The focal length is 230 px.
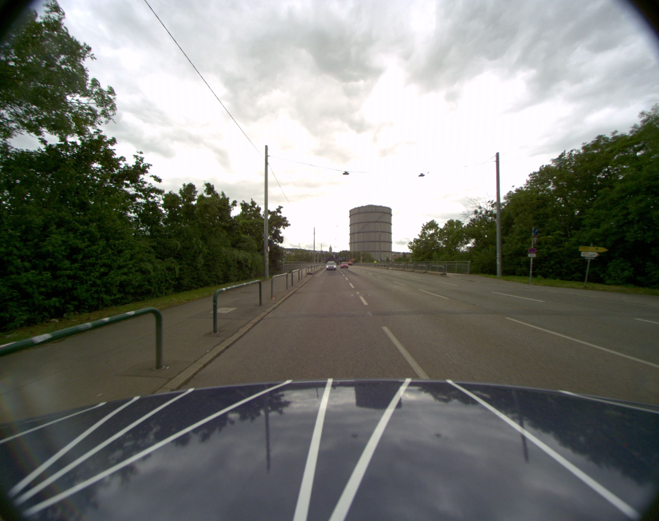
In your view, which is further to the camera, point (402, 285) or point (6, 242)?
point (402, 285)

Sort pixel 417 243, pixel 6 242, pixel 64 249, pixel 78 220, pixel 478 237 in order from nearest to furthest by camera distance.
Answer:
pixel 6 242, pixel 64 249, pixel 78 220, pixel 478 237, pixel 417 243

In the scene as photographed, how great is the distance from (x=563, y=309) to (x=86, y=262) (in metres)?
14.2

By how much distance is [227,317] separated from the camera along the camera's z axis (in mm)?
6605

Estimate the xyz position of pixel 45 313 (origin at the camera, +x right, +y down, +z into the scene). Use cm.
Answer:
(-674, 119, 547)

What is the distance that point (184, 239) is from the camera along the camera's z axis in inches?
393

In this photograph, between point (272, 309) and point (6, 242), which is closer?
point (6, 242)

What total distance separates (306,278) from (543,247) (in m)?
20.5

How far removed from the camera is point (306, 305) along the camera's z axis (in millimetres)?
8873

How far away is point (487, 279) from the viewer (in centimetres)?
1949

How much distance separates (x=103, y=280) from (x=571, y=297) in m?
17.9

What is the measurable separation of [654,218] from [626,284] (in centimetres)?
546

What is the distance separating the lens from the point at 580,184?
20366 millimetres

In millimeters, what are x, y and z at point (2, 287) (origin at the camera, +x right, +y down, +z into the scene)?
(-6419, 475, 4527)

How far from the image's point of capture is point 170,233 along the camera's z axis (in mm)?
11097

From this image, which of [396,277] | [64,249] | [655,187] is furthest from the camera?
[396,277]

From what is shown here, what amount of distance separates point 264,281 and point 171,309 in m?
9.41

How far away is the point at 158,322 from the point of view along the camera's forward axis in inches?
237

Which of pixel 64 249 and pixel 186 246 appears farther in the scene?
pixel 186 246

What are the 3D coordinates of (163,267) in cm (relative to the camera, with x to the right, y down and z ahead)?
(-627, 17, 868)

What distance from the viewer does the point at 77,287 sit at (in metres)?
6.19

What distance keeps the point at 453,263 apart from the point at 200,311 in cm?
2776

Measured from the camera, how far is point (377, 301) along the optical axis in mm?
9572
